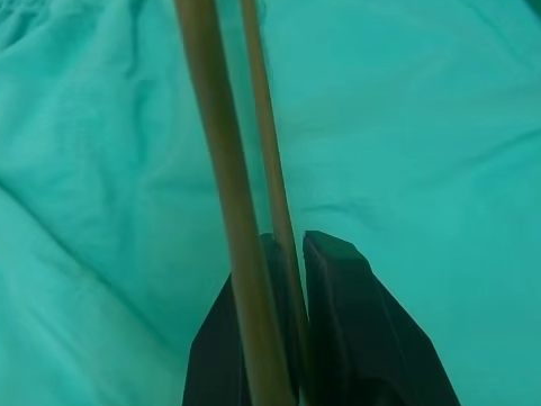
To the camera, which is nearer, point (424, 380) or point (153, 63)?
point (424, 380)

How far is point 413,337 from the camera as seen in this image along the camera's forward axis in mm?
68

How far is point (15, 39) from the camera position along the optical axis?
21.7cm

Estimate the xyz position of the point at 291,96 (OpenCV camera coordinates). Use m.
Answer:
(0.008, -0.039, 0.164)

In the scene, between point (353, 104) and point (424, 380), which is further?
point (353, 104)

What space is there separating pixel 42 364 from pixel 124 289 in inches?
1.49

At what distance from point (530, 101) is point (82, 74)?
0.180 meters

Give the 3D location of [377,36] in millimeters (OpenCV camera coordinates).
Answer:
(40, -63, 169)

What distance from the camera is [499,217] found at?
0.481ft

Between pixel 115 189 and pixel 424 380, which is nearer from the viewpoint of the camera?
pixel 424 380

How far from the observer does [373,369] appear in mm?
61

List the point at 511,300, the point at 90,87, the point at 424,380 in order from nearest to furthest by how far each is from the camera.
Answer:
the point at 424,380 < the point at 511,300 < the point at 90,87

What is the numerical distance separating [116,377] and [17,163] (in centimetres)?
10.2

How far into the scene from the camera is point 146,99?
0.187m

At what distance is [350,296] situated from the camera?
0.072 meters

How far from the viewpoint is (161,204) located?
0.165m

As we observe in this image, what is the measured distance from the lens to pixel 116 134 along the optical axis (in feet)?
0.599

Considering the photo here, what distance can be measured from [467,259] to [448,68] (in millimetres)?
70

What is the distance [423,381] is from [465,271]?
0.298 ft

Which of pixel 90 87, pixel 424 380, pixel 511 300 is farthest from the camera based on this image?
pixel 90 87

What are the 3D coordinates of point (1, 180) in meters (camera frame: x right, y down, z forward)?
(-0.116, -0.010, 0.186)

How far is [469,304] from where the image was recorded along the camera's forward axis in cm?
14.1
